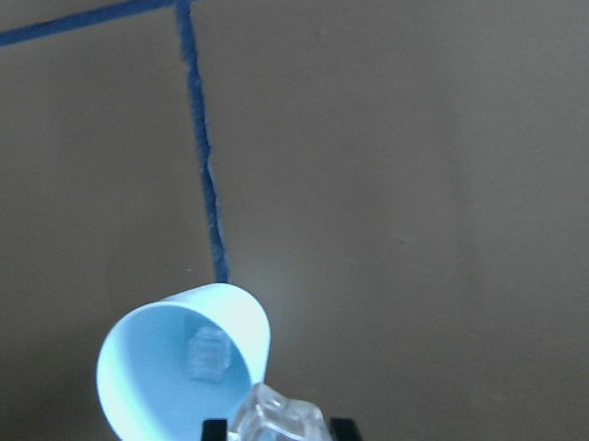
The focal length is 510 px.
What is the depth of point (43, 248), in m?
0.344
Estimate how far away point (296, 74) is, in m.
0.298
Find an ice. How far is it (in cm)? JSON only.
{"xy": [209, 349], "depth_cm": 30.1}
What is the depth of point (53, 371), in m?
0.344
